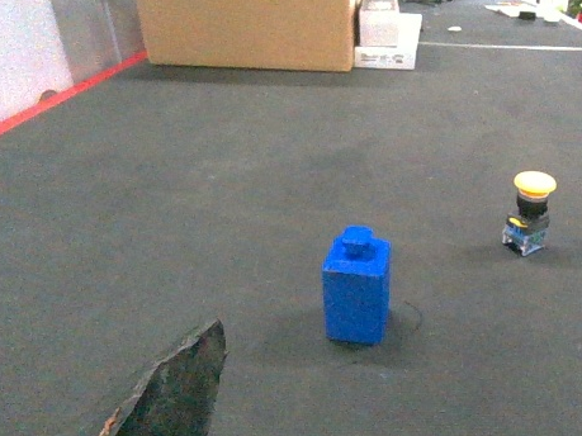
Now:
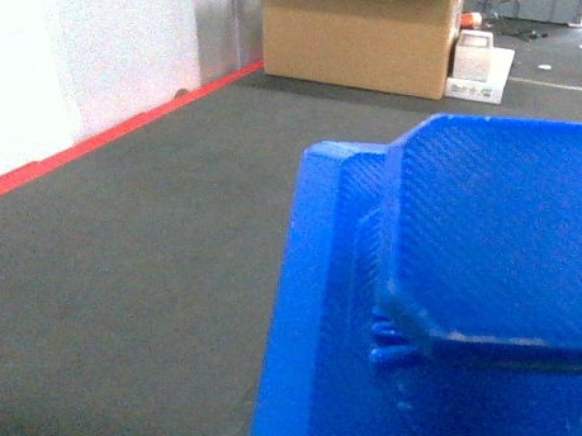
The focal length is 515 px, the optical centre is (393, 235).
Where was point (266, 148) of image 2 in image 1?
[156, 146]
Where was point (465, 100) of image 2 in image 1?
[378, 69]
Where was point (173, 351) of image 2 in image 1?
[38, 418]
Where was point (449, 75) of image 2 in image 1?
[356, 44]
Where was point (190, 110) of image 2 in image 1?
[58, 113]
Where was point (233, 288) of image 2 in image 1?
[121, 319]
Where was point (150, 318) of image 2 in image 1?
[5, 378]
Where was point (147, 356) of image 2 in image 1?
[1, 432]
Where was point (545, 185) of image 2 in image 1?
moved
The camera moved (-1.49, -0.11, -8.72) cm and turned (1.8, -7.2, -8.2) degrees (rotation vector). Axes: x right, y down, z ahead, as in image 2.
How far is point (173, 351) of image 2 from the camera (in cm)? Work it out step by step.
In image 1: (38, 418)
Lens distortion: small
Without the rotation = (38, 418) rotated by (-1.8, 7.2, 8.2) degrees = (102, 377)
Parallax in x = 102 - 173 = -71 px
Pixels from centre = 102 - 393 = -291 px
Depth = (focal length * move right - pixels from centre * move ahead) / parallax = (515 * (-1.49) - (-291) * (-8.72)) / (-71) = (-767.35 - 2537.52) / (-71) = -3304.87 / (-71) = 46.5 cm
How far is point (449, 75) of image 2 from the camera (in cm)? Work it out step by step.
In image 1: (356, 44)
Lens distortion: small
Without the rotation = (356, 44) rotated by (-1.8, 7.2, 8.2) degrees = (447, 63)
Parallax in y = 63 - 75 = -12 px
Pixels from centre = 63 - 235 = -172 px
Depth = (focal length * move down - pixels from centre * move ahead) / parallax = (515 * (-0.11) - (-172) * (-8.72)) / (-12) = (-56.65 - 1499.84) / (-12) = -1556.49 / (-12) = 129.7 cm
